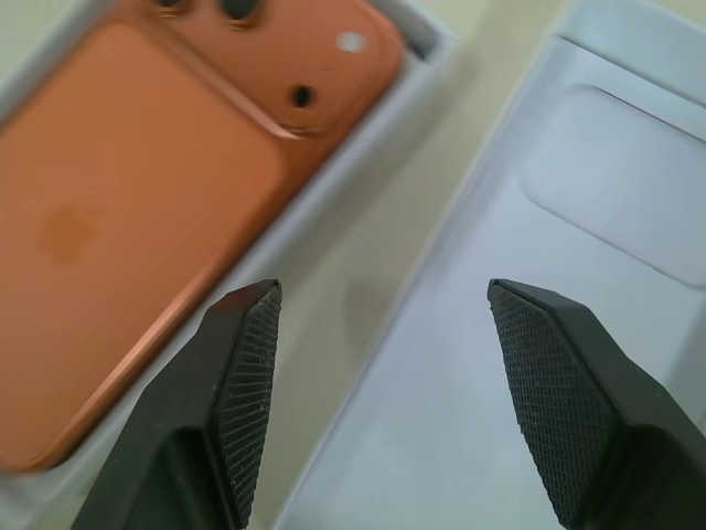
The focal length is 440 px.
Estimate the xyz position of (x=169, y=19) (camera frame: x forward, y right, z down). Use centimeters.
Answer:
(12.0, -4.9, -6.8)

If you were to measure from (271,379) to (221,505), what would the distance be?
30 mm

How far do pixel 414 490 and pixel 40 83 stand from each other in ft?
0.515

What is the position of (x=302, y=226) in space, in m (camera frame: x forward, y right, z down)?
(0.131, -0.013, -0.011)

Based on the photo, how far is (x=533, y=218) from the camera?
0.470 feet

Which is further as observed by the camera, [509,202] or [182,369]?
[509,202]

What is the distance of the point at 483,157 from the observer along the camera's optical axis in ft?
0.481

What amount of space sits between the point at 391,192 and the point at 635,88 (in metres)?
0.091

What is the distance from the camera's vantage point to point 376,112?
125 millimetres

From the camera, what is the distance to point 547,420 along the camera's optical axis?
0.074 m

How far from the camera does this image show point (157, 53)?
11.9 centimetres

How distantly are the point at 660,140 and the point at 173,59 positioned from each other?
15.6 cm

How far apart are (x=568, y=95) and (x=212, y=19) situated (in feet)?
0.385

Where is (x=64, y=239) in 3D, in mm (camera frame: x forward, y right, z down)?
(112, -73, -7)

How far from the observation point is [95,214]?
112 millimetres

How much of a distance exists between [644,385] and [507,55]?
126 mm

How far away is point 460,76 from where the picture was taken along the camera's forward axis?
5.78 inches

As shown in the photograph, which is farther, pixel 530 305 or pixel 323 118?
pixel 323 118

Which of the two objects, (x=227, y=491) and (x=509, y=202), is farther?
(x=509, y=202)

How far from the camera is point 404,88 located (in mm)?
129

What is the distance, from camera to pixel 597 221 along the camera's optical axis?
141 mm
